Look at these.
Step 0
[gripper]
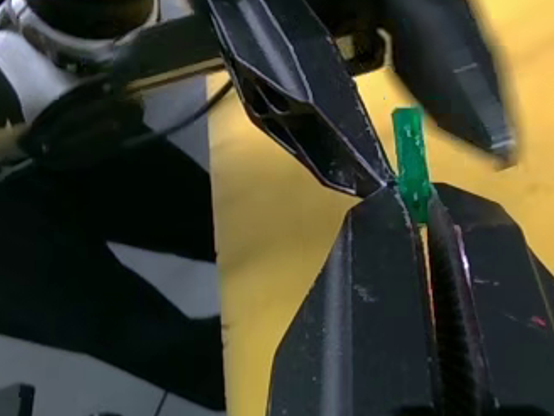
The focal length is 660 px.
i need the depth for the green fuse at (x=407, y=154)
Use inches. 3.6
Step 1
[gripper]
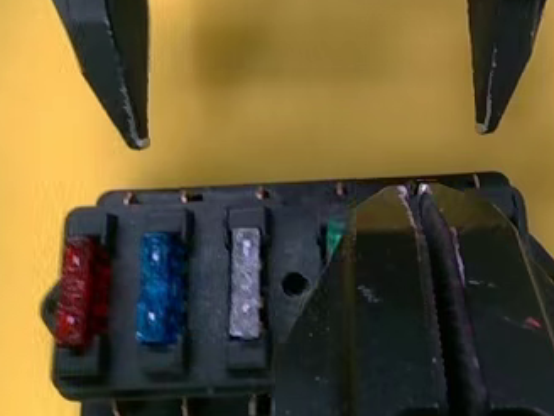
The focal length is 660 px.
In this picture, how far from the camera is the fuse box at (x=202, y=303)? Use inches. 5.0
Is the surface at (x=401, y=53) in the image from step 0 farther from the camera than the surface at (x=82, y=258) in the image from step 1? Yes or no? Yes
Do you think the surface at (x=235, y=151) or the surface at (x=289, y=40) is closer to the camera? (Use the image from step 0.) surface at (x=289, y=40)
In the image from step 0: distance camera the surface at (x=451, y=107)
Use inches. 4.9
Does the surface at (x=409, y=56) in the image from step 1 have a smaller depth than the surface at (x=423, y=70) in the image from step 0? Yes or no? No
